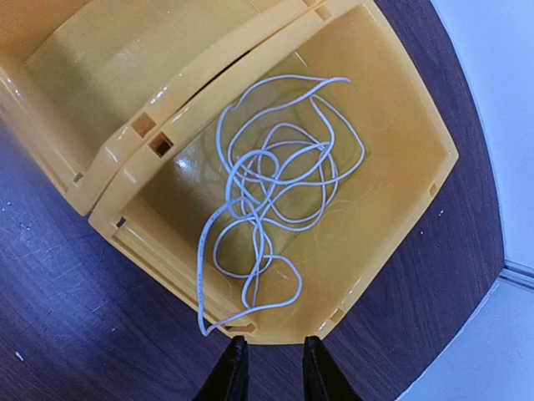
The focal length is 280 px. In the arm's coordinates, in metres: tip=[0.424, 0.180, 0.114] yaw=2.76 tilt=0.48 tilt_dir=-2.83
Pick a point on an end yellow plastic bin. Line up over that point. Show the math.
End yellow plastic bin: pixel (347, 261)
Where the gripper would land: (222, 268)
Gap right in the image ≈ 0.057 m
Gap up in the image ≈ 0.014 m
Image right, in the arm's axes = (cos(yaw), sin(yaw)) = (cos(2.76), sin(2.76)) = (-0.928, 0.372)
Image up, in the arm's axes = (-sin(yaw), cos(yaw)) = (-0.372, -0.928)
Move = gap right · image right + gap up · image up = 0.057 · (-0.928, 0.372) + 0.014 · (-0.372, -0.928) = (-0.058, 0.008) m
Goal = tip + move = (0.424, 0.180) + (-0.058, 0.008) = (0.366, 0.188) m
Distance to move = √((-0.058)² + 0.008²) = 0.059 m
Lined up before moving (within 0.02 m)? 0.059 ≥ 0.02, so no
